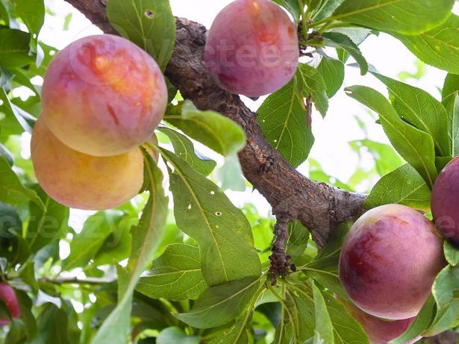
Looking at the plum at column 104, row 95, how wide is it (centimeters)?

4.7 centimeters or so.

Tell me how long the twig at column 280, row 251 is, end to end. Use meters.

That's around 0.032 meters.

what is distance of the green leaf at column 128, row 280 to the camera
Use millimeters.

The green leaf at column 128, row 280 sits about 411 millimeters away.

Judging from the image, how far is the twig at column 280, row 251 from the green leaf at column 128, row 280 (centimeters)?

Around 10.7 centimeters.

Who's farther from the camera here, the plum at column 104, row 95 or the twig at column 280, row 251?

It would be the twig.

